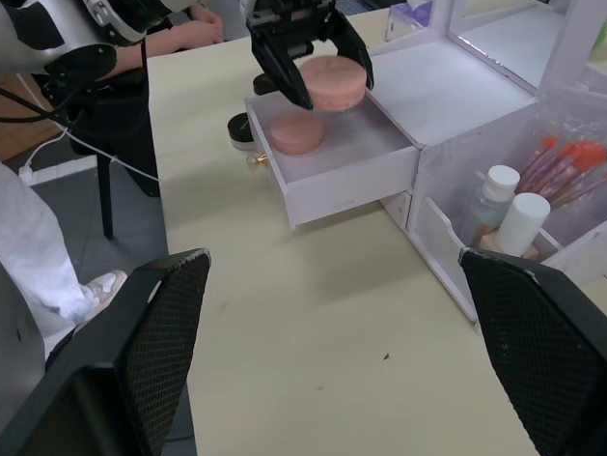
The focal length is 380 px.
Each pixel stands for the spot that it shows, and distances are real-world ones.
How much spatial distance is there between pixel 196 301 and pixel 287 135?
295mm

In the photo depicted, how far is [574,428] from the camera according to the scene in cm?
6.4

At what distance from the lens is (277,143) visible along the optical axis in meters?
0.372

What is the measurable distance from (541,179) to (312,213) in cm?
20.7

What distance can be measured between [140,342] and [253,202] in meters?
0.376

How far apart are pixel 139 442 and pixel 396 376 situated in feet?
0.902

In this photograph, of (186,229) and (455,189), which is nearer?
(455,189)

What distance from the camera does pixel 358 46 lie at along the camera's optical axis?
1.008 ft

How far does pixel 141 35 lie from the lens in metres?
0.327

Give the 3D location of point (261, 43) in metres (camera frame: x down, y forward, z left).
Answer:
(-0.143, 0.294, 0.033)

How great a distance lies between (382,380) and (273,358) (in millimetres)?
90

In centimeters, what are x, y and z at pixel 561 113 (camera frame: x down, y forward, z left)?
(-9.4, 30.9, -21.2)

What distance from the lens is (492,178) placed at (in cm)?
28.3

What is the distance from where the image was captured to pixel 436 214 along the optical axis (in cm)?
32.8

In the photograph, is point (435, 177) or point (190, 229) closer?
point (435, 177)

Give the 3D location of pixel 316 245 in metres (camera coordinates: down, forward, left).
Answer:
(0.018, 0.391, -0.013)

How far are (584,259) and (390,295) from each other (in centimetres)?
15.3

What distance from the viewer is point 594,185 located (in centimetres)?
31.8

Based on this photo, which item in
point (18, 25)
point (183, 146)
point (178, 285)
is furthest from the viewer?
point (183, 146)

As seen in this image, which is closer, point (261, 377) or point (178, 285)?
point (178, 285)

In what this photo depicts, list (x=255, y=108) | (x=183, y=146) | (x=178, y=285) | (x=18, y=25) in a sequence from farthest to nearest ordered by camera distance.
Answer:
(x=183, y=146)
(x=255, y=108)
(x=18, y=25)
(x=178, y=285)

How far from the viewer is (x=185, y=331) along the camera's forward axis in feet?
0.273

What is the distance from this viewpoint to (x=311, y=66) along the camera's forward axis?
1.000 ft
